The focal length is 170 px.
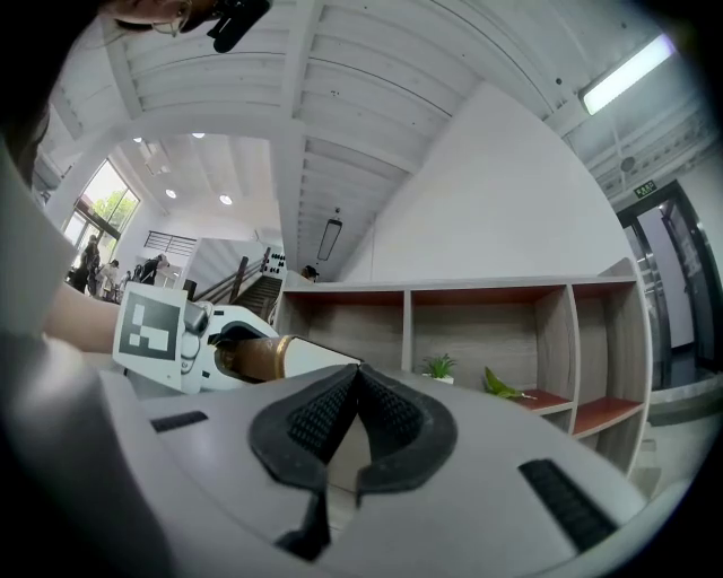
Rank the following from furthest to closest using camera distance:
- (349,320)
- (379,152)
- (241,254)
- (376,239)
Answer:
(241,254)
(376,239)
(379,152)
(349,320)

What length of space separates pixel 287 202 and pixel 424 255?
182.2 cm

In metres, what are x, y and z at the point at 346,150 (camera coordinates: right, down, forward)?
(-0.161, -1.330, 1.437)

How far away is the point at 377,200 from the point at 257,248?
5.015m

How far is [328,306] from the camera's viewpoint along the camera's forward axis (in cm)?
50.3

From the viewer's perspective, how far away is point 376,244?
2.030 m

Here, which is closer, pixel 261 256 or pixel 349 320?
pixel 349 320

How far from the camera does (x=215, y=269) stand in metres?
2.743

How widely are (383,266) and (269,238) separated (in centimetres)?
651.7

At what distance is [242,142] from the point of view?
90.56 inches

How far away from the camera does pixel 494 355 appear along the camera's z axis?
311mm

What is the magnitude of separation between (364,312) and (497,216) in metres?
0.722

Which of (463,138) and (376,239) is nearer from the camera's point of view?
(463,138)

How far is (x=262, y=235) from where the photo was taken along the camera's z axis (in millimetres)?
6253

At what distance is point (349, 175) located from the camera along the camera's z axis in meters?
1.723

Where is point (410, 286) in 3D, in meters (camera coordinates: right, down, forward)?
(0.087, 0.004, 0.302)

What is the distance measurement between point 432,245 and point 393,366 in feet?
2.891

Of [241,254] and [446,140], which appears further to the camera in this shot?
[241,254]

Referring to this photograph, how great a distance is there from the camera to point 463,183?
0.829m

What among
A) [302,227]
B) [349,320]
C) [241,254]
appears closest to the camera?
[349,320]

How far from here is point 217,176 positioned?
310.8cm

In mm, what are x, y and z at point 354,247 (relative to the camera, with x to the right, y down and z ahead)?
(-156, -682, 3143)

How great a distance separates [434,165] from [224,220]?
7.427 metres
